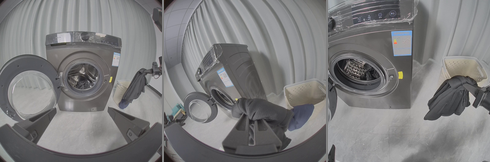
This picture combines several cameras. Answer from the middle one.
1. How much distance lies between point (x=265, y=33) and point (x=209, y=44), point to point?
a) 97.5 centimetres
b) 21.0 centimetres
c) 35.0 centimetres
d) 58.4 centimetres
a)
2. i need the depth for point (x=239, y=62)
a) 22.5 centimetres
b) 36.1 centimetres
b)
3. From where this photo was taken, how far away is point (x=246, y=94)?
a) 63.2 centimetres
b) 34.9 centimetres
b)
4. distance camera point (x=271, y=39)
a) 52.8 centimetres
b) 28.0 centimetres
a)
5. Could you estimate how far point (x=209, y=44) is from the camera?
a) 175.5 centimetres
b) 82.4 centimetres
b)
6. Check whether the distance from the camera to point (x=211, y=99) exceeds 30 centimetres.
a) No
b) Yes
b)
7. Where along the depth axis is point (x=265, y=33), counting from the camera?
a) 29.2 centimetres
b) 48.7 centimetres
b)
